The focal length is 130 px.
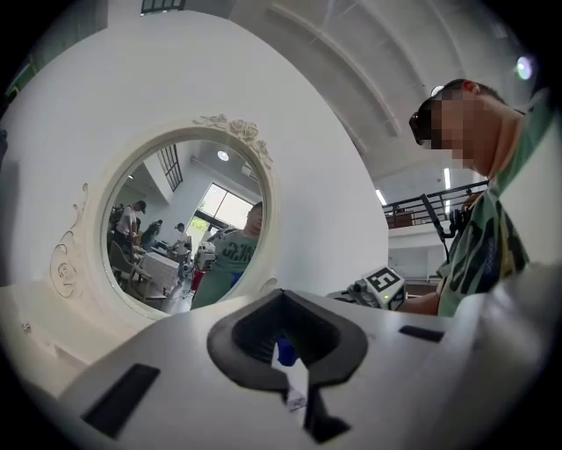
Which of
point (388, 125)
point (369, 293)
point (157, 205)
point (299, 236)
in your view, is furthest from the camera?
point (388, 125)

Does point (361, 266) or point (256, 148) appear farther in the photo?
point (361, 266)

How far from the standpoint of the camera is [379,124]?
305.7cm

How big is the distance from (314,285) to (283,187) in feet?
1.34

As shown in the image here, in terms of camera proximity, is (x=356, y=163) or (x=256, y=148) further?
(x=356, y=163)

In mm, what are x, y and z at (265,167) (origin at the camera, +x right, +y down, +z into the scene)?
(-51, -192, 420)

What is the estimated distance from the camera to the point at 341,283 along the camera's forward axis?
621mm

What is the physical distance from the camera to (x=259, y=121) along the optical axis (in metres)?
0.45

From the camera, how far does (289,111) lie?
0.58 m

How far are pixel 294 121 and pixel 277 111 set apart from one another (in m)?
0.11

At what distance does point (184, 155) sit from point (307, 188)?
1.557 feet

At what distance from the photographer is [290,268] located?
17.74 inches

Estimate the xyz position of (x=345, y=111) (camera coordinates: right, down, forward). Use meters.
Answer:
(2.067, -3.640, 3.208)

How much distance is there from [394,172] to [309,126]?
5.22 m

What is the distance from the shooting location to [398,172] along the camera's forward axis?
3.70m

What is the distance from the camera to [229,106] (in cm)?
38.3

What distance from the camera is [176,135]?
29.0cm

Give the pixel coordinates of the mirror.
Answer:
(185,228)
